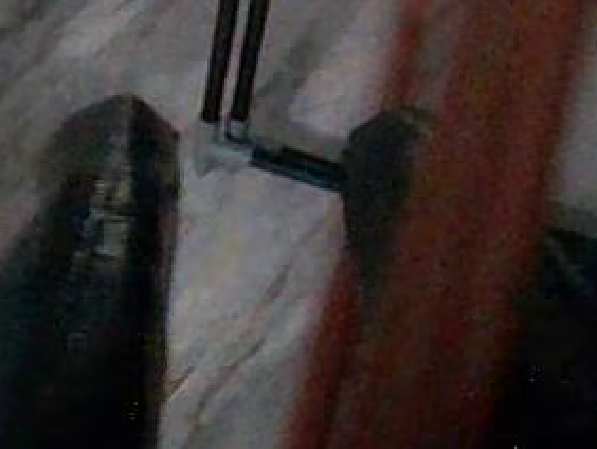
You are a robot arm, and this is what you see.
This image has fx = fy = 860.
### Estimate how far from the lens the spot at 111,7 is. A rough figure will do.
The distance from the camera to the spot at 111,7 is 87 centimeters.

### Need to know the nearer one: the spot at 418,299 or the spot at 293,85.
Comparing the spot at 418,299 and the spot at 293,85, the smaller distance from the camera belongs to the spot at 418,299.

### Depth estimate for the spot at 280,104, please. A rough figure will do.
The range from the camera to the spot at 280,104 is 84 centimeters.

